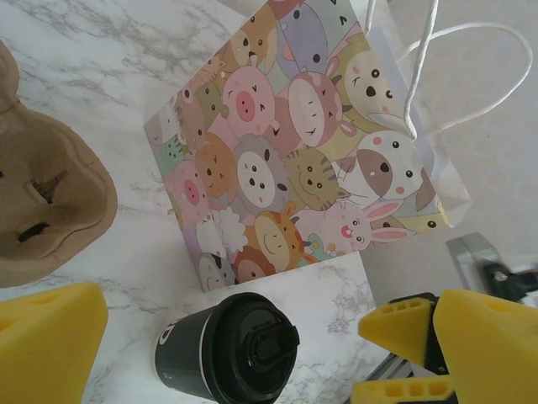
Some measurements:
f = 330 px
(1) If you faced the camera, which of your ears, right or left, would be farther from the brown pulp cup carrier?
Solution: Left.
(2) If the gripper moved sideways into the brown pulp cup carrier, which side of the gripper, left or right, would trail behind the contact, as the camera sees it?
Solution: Right.
